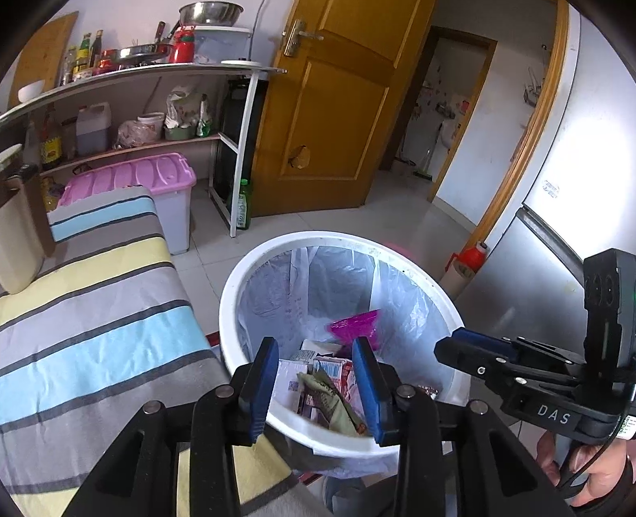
Question: Does pixel (414, 150) appear deeper in the image than the pink-lidded box at (158, 185)? Answer yes or no.
Answer: Yes

Question: Determine whether the white trash bin at (239, 279) is positioned at a distance of less than 10 centimetres from the camera. Answer yes or no.
Answer: No

Question: how far away is the green-tan wrapper at (333, 405) from the camera in this shot
(in cm) Digits only.
Answer: 18.1

Question: What depth would a depth sensor at the camera report for pixel (349, 377), in cm? Digits only.
Answer: 22.4

Question: Range to pixel (360, 483), in cm? Digits only.
Answer: 39.7

Question: Tell which is farther away: pixel (171, 140) or the purple snack wrapper at (355, 325).
Answer: pixel (171, 140)

Question: how far is it the white trash bin at (239, 279) to the pink-lidded box at (158, 185)
(in cm) Digits only.
Answer: 70.2

